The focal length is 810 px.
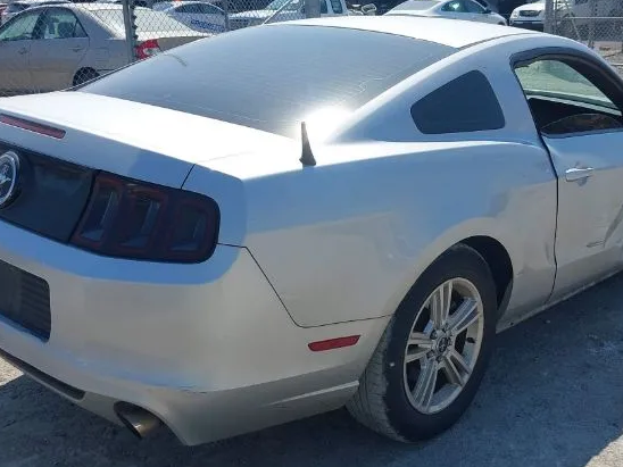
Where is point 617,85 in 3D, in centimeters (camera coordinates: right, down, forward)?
(164, -79, 426)

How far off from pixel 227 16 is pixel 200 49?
7077mm

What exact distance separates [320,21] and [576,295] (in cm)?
214

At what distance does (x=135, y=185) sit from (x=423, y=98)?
3.93 feet

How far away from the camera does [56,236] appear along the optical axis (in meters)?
2.58

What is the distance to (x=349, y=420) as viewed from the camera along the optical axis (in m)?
3.33

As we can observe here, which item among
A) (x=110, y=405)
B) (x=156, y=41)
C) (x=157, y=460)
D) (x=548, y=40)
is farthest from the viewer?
(x=156, y=41)

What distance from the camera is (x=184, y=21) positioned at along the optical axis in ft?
39.9

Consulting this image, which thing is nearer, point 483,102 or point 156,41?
point 483,102

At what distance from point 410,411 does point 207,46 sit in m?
1.98

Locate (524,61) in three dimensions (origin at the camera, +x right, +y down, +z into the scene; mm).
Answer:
(967, -779, 3627)

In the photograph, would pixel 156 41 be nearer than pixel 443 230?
No

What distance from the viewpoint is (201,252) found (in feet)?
7.79

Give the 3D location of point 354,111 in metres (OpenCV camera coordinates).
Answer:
(0.15, -0.44, 2.92)

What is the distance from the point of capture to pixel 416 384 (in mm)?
3102

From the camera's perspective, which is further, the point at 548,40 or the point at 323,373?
the point at 548,40

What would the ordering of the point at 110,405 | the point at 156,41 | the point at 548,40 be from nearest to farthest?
1. the point at 110,405
2. the point at 548,40
3. the point at 156,41

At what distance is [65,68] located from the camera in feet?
35.6

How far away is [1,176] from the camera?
9.41 ft

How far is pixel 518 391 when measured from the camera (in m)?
3.55

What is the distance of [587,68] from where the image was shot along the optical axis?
13.6 ft

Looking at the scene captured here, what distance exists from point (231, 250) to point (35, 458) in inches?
52.6

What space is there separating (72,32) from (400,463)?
9264 mm
